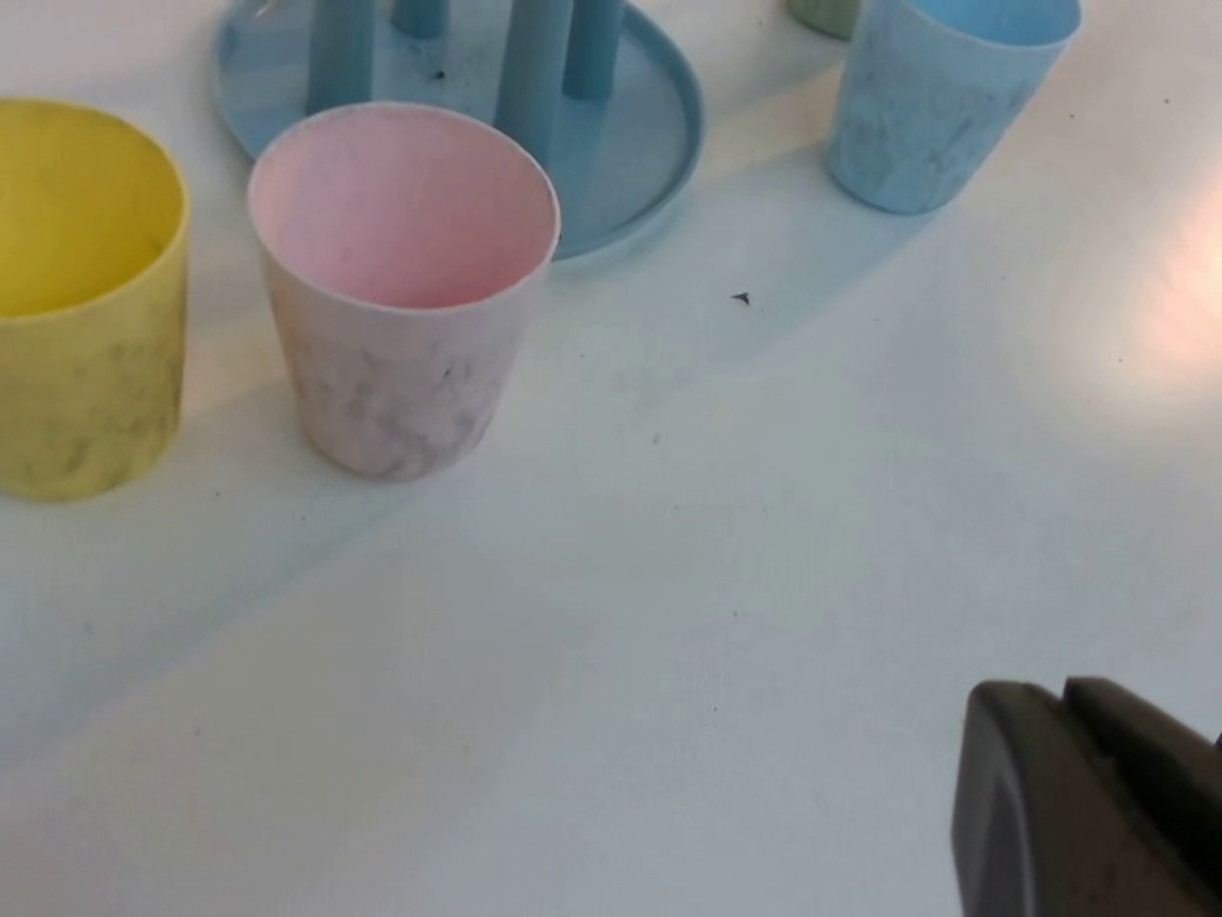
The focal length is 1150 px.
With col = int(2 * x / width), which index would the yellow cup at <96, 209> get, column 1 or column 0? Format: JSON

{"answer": "column 0"}

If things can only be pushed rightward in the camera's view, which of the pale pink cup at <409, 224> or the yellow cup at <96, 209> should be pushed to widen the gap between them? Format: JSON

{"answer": "the pale pink cup"}

